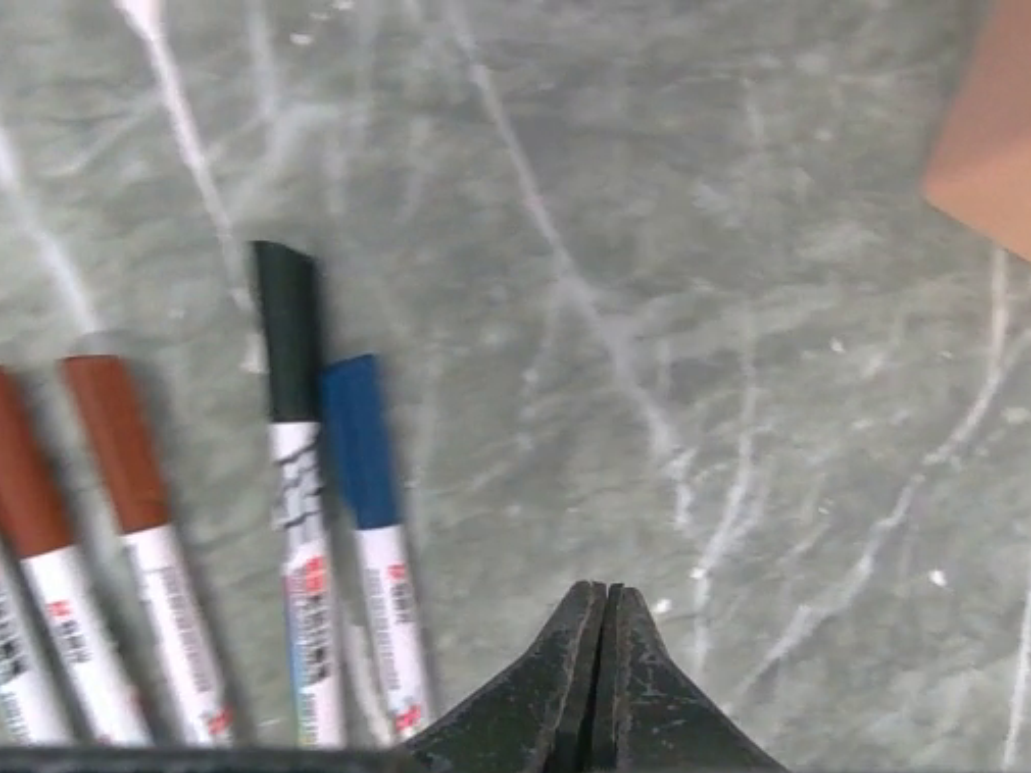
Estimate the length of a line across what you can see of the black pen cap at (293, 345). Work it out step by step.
Actual span ~ 4.0 cm
Endpoints: (283, 246), (302, 421)
Apparent span = sqrt((302 - 283)**2 + (421 - 246)**2) = 176 px
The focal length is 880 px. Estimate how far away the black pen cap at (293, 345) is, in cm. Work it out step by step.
Depth = focal length * actual span / apparent span = 880 * 4.0 / 176 = 20.0 cm
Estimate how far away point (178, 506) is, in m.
0.208
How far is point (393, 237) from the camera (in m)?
0.215
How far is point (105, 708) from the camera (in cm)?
20.0
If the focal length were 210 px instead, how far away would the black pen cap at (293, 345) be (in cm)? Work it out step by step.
Depth = focal length * actual span / apparent span = 210 * 4.0 / 176 = 4.8 cm
